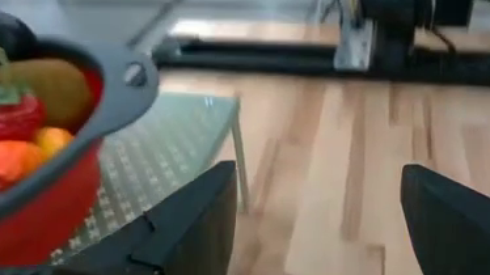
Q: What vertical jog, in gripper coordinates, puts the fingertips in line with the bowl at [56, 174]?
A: 4.1cm down
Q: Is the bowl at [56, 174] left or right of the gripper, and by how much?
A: 11.4cm to the left
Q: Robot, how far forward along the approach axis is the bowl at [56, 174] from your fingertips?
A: 7.6cm
